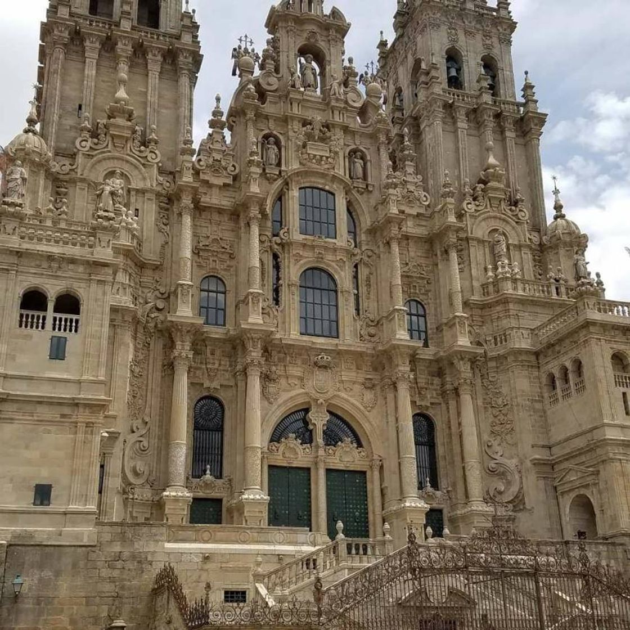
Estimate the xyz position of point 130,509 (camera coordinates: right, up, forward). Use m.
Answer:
(-5.99, -6.33, 27.39)

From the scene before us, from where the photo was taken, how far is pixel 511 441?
32.3 m

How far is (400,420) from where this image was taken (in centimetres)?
3136

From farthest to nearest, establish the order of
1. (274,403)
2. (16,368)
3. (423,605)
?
(274,403) → (16,368) → (423,605)

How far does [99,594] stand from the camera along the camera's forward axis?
20828 mm

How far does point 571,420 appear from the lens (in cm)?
3081

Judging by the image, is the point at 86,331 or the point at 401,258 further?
the point at 401,258

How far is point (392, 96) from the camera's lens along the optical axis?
44.3m

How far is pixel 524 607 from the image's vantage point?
19078 millimetres

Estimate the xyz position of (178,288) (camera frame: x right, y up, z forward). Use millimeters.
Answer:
(-4942, 964, 30406)

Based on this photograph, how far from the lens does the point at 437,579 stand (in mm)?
18312

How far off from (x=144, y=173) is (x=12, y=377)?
40.2ft

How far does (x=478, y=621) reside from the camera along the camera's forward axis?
17547mm

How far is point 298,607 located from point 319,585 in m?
1.70

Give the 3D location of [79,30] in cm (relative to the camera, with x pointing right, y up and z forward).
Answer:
(-961, 1160, 3431)

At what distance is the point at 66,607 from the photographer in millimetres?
20531

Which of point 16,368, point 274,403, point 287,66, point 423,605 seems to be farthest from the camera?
point 287,66

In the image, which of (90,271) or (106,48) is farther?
(106,48)

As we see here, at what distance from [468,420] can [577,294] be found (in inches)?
247

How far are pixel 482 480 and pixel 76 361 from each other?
16.2 metres

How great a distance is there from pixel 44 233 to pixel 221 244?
31.6 feet

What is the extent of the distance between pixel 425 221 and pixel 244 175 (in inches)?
324

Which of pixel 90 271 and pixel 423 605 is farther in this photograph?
pixel 90 271
